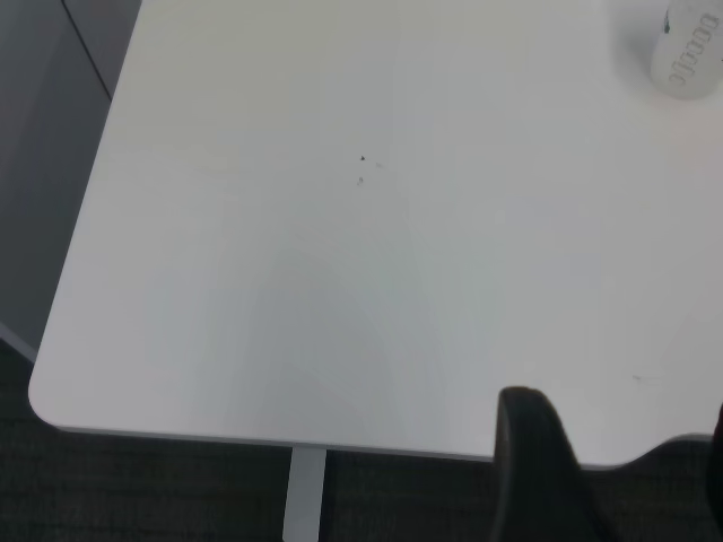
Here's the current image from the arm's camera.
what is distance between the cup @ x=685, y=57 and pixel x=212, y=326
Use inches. Roughly 16.8 in in a straight line.
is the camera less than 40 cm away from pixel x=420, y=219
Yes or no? No
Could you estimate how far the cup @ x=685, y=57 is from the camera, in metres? Roughly 0.557 m from the viewpoint.
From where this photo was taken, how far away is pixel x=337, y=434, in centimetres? 47.6 cm.
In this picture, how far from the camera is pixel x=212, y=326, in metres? Somewhere near 0.512 m.
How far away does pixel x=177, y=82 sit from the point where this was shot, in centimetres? I'd say 60.9 cm.
